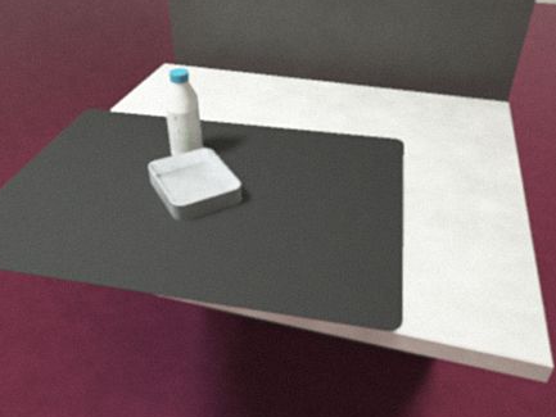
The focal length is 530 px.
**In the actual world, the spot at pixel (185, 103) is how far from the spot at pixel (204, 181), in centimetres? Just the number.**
12

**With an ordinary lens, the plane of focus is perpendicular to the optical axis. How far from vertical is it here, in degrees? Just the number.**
37

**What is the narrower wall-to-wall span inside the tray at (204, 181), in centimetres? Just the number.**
10

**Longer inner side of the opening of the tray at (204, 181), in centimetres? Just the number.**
12

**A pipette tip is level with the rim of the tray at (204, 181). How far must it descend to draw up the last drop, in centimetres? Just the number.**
2

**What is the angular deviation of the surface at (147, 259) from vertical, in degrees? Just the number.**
90

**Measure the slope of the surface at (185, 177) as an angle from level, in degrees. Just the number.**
0

